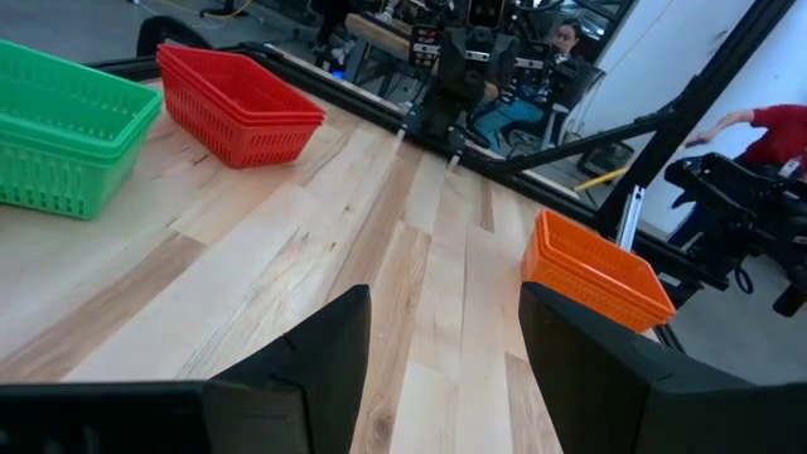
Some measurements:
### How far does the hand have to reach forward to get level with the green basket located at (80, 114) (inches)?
Approx. 9.8 in

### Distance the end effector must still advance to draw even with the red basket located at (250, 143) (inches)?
Approx. 12.6 in

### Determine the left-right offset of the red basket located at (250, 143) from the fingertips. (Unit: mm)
Left by 170 mm

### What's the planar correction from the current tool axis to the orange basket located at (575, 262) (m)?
Right by 0.167 m, down by 0.123 m

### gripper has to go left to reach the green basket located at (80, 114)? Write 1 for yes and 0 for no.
1

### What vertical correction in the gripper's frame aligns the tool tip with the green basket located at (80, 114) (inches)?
Up by 1.3 in

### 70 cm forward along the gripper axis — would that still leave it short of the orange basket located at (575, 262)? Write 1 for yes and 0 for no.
0

